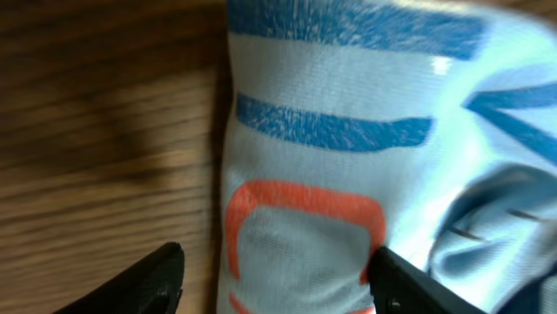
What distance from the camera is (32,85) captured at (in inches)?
3.20

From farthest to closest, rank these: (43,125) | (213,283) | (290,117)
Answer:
(213,283), (43,125), (290,117)

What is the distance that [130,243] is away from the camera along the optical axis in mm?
118

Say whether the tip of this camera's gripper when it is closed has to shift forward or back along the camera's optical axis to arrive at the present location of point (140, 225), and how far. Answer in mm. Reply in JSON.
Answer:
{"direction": "forward", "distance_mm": 20}

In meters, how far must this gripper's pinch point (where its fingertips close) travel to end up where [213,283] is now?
0.067

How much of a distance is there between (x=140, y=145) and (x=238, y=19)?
2.36 inches

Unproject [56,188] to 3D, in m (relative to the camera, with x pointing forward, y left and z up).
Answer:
(0.098, 0.079, -0.011)

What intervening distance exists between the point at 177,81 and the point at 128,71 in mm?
14

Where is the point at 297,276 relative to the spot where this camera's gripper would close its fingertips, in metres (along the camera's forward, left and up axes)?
(-0.010, -0.006, -0.002)

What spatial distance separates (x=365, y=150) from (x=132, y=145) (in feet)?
0.255

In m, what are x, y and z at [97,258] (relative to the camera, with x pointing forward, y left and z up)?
(0.118, 0.077, -0.042)

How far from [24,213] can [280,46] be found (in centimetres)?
11.0

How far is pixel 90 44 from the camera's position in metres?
0.080

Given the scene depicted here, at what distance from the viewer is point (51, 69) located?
3.17 inches

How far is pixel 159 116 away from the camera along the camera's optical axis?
0.095 meters

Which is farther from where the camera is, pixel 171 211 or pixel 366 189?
pixel 171 211

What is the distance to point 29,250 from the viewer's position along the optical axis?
0.108m

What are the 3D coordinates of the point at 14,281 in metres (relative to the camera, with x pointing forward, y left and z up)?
(0.114, 0.107, -0.050)

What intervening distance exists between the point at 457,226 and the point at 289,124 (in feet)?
0.296

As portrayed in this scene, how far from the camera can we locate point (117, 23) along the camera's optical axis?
0.079 m

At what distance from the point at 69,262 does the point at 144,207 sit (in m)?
0.041

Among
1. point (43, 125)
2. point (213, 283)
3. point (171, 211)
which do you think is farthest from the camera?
point (213, 283)

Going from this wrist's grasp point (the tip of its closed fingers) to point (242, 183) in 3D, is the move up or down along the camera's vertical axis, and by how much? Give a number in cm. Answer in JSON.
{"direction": "up", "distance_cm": 2.7}

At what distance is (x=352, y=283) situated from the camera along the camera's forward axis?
9.0 centimetres

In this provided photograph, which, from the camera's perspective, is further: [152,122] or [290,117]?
[152,122]

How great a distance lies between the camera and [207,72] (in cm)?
9.2

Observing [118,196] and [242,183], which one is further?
[118,196]
